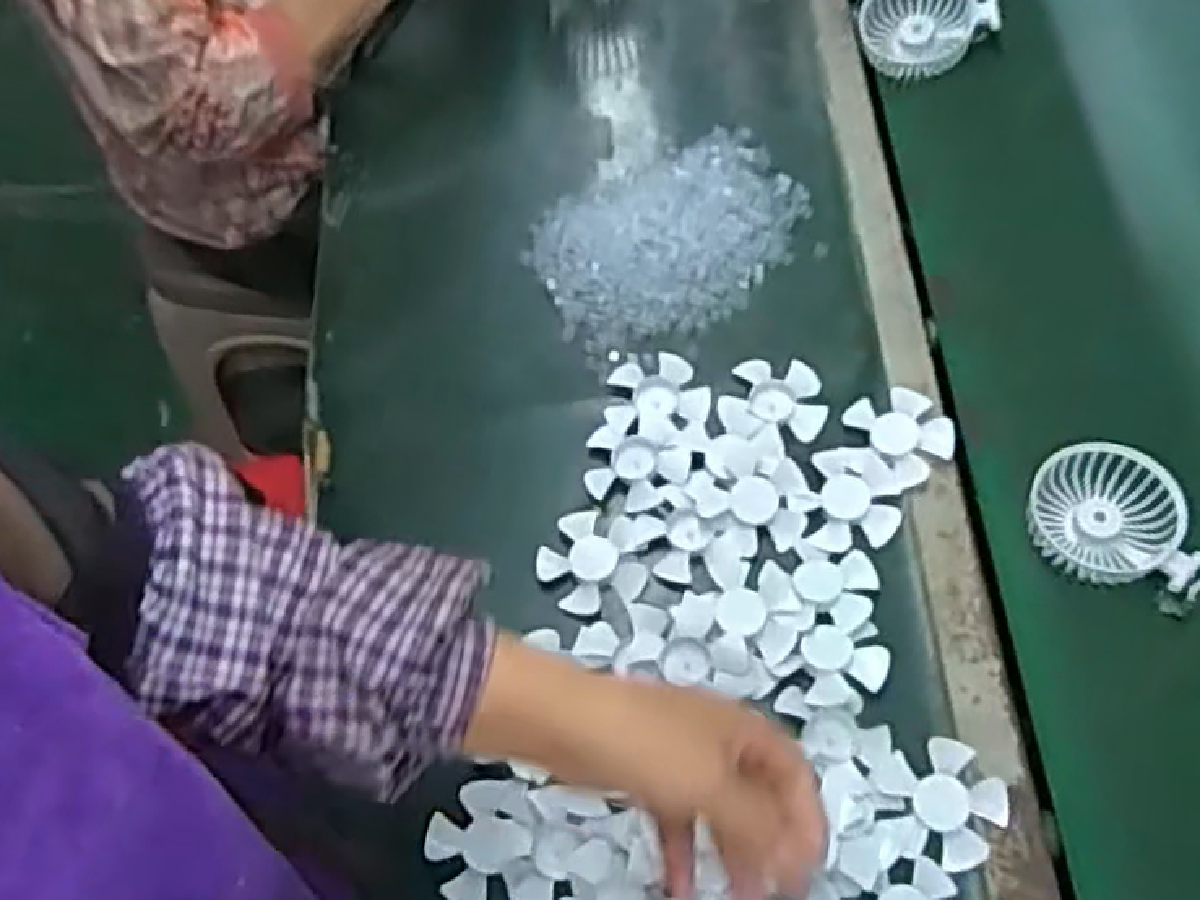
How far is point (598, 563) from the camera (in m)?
0.735
